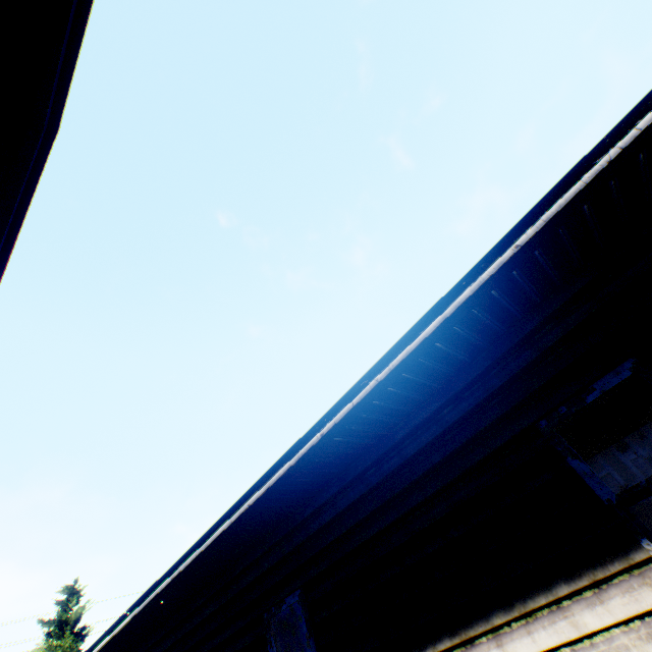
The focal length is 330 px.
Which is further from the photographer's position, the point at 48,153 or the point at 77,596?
the point at 77,596

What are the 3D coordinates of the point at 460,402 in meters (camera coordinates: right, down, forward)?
(1.59, 0.90, 3.83)

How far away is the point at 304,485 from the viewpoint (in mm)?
4664

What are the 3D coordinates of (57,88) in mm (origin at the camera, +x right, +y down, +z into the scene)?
(-2482, -2199, 3014)

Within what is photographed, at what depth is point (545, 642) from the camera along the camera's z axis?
2.73 m

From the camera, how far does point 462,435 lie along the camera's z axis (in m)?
3.71

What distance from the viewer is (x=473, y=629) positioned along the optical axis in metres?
3.11

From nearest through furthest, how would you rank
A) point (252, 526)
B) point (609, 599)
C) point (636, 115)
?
point (636, 115)
point (609, 599)
point (252, 526)

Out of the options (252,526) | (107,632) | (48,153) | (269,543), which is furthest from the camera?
(107,632)

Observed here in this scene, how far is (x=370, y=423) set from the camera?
13.4 ft

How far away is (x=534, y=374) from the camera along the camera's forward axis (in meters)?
3.37

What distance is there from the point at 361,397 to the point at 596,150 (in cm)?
275

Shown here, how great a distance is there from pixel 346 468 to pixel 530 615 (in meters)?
2.45

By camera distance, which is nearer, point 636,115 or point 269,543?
point 636,115

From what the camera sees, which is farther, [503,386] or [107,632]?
[107,632]

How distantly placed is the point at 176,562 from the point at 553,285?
6268mm

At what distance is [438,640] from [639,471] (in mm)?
10207

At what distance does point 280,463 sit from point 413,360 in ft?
6.63

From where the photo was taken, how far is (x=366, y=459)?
455cm

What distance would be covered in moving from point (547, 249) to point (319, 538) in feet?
15.4

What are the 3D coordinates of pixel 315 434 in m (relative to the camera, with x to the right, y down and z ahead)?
(-0.12, 1.22, 3.65)

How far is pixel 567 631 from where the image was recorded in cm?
266

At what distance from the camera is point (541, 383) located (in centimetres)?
330
